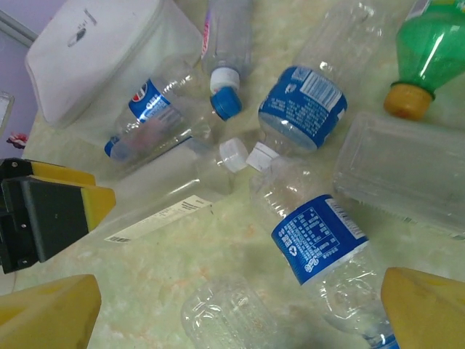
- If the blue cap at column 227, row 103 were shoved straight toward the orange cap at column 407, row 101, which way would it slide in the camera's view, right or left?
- right
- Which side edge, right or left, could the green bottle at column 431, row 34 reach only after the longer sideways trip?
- left
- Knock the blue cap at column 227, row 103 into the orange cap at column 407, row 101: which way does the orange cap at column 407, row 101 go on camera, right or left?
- right
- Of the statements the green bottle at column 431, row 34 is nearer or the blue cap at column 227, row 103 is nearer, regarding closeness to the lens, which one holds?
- the green bottle is nearer
